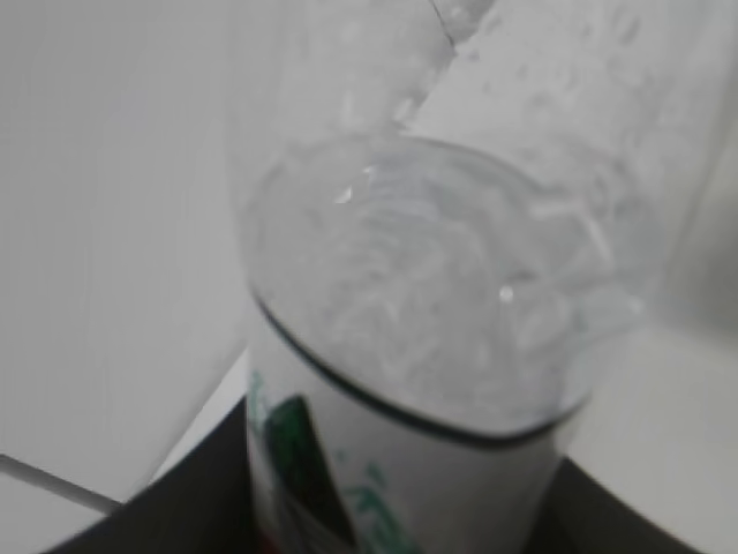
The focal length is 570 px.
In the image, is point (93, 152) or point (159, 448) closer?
point (93, 152)

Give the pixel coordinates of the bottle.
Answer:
(426, 346)

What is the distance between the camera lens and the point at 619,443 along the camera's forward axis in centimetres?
19.9

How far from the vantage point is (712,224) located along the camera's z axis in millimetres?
233

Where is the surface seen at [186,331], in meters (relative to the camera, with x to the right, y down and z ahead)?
(-0.103, 0.042, 0.323)

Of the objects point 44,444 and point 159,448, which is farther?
point 159,448

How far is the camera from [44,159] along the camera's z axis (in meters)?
0.26

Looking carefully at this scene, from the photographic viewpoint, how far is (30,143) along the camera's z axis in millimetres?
256

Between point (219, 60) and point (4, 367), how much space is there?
186 mm

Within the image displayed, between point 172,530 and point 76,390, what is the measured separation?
253 millimetres

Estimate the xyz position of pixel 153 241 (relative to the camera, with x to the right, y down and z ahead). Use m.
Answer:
(-0.114, -0.008, 0.302)

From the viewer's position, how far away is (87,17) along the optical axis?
10.39 inches

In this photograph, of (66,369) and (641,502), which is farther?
(66,369)

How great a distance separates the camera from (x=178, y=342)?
0.32 meters

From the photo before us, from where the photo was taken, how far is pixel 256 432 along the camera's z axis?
9.3 cm

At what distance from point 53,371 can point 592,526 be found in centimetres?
27.5

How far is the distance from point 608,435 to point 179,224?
231 millimetres

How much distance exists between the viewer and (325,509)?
74mm
